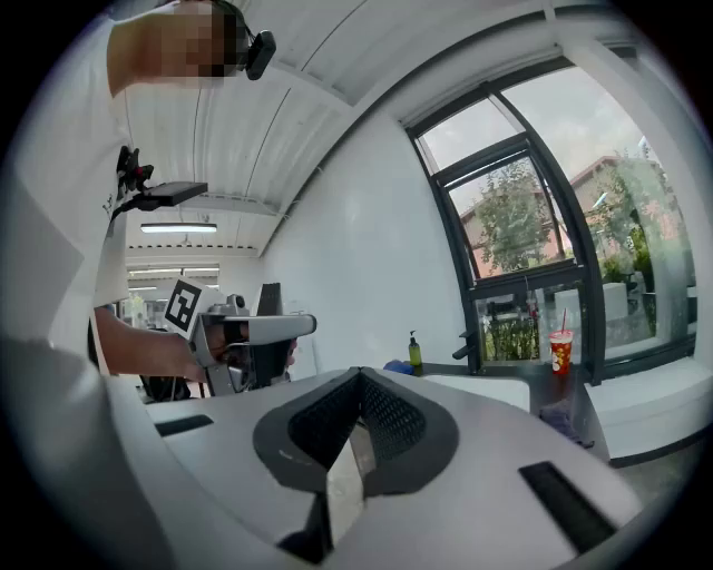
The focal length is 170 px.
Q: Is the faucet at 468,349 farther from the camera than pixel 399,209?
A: No
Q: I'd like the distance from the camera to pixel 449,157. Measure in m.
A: I'd say 1.04 metres.
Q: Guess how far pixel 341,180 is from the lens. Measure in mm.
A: That's 1460 millimetres.
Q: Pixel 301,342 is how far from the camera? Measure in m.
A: Around 1.86 metres.
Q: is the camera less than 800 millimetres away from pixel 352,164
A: No
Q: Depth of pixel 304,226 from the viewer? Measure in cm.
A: Close to 200 centimetres.
